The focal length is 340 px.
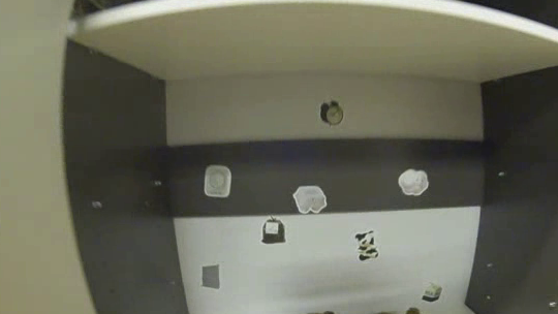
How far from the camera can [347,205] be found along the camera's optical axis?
466mm

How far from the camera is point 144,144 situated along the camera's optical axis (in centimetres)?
37.4

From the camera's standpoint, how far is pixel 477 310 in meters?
0.42

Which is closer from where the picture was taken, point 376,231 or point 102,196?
point 102,196

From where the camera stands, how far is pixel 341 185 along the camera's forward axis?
0.47 metres

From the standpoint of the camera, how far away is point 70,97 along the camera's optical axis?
0.720 ft

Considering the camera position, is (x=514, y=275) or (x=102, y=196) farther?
(x=514, y=275)

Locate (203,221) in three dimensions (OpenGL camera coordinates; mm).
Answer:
(-112, -105, -466)

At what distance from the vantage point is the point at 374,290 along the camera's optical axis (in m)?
0.47

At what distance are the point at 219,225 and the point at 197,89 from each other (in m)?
0.23

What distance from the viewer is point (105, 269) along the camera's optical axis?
0.820 ft

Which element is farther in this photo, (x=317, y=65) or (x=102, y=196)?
(x=317, y=65)

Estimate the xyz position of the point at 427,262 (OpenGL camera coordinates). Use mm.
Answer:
(240, -185, -466)

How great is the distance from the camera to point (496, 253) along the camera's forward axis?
1.306ft

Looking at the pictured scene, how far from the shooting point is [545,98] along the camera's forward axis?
303 millimetres

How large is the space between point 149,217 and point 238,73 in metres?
0.24

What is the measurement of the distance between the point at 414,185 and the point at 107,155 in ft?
1.34

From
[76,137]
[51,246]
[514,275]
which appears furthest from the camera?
[514,275]

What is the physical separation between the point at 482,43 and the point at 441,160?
241mm

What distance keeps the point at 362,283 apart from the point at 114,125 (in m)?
0.43

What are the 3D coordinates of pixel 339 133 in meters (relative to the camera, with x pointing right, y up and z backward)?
(0.086, 0.039, -0.466)

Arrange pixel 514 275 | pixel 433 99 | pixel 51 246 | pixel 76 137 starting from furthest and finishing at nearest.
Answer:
pixel 433 99
pixel 514 275
pixel 76 137
pixel 51 246

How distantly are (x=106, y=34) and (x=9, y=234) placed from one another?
0.633 ft
